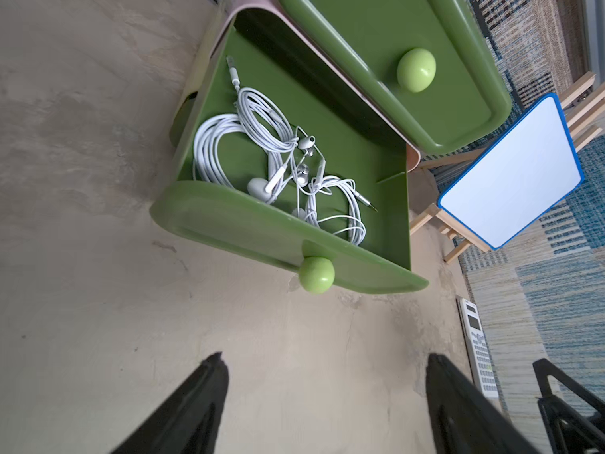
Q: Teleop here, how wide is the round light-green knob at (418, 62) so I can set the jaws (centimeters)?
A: 2.3
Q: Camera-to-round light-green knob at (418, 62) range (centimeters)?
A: 15.9
